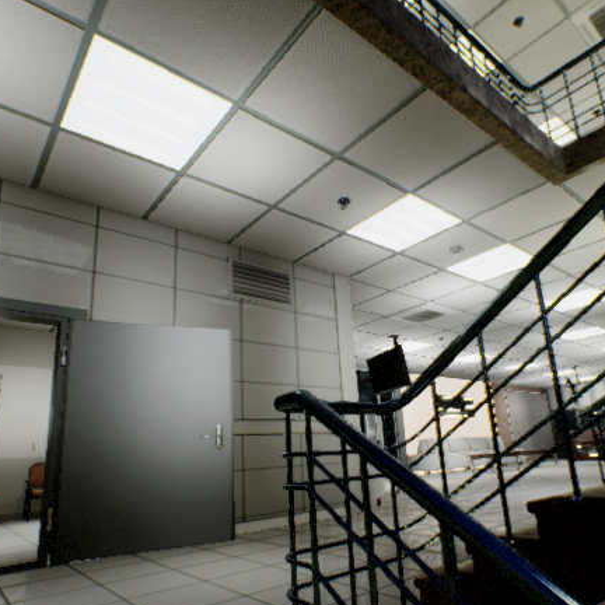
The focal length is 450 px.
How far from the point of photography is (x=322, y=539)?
153 inches

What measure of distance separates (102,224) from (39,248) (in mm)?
654

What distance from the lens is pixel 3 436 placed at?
7.66m

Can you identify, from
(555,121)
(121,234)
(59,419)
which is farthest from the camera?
(555,121)

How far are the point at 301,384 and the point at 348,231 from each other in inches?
77.4

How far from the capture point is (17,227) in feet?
13.7

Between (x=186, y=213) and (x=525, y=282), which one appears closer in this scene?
(x=525, y=282)

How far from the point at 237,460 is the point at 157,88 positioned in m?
3.52

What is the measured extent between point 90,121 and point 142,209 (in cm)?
124

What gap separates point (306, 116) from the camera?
143 inches

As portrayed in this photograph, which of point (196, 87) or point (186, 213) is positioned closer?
point (196, 87)

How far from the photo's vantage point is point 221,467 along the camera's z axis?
4.14m

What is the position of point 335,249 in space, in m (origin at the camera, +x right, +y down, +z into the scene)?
(0.43, -0.65, 5.83)

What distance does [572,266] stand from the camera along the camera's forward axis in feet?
22.0

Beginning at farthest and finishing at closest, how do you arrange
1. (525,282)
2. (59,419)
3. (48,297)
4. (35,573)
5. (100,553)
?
(48,297) → (59,419) → (100,553) → (35,573) → (525,282)

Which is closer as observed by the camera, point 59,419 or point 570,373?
point 59,419

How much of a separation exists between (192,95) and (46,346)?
690cm

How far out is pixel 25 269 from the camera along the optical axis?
4111 mm

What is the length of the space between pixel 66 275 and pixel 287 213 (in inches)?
89.1

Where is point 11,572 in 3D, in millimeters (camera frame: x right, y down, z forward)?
(-2236, 2087, 3343)

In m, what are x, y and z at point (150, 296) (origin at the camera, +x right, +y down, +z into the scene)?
(-1.57, -0.04, 4.75)

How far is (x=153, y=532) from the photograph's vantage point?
375cm

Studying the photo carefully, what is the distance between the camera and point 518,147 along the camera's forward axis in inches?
155
